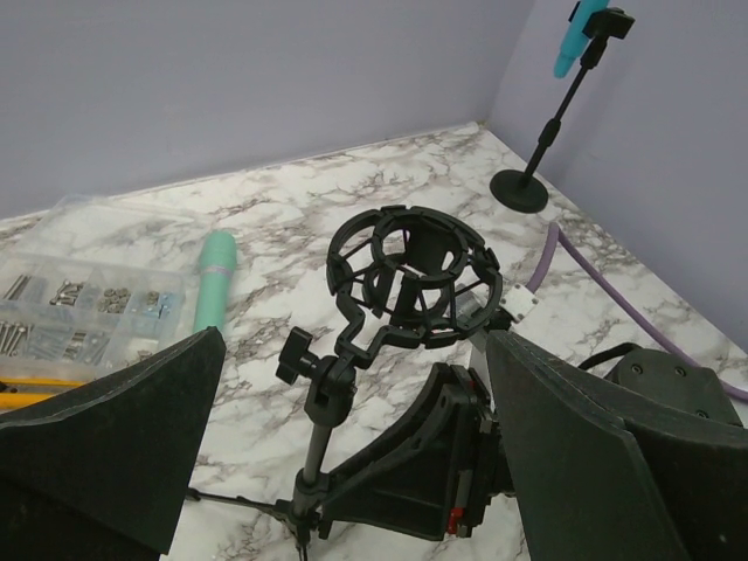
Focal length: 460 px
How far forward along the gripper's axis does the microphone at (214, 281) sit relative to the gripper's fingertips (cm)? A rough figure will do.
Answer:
27
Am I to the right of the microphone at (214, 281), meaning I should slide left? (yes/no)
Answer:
Yes
